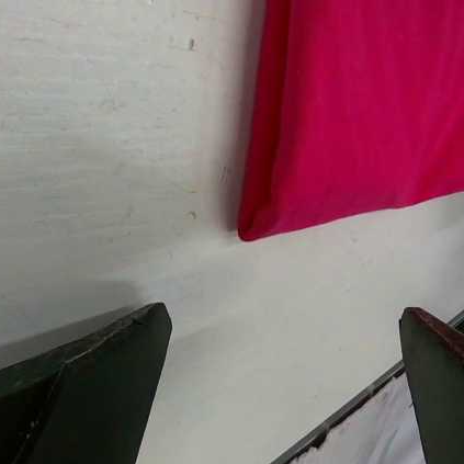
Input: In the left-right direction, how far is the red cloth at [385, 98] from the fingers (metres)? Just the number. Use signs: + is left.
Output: -0.04
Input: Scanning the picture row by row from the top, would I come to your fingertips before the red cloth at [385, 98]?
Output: no
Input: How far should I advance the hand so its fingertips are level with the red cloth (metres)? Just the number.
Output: 0.09
